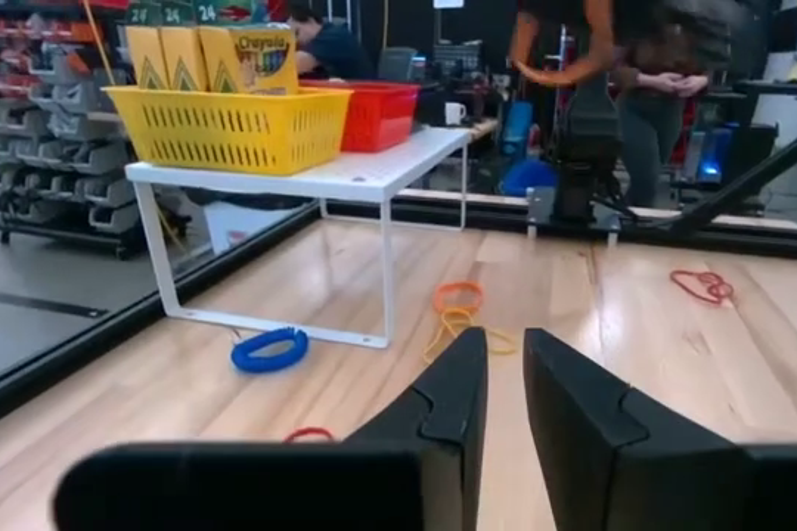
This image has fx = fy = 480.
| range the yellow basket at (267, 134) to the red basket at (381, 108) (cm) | 13 |
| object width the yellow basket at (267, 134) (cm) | 6 |
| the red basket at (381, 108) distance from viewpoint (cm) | 43 |
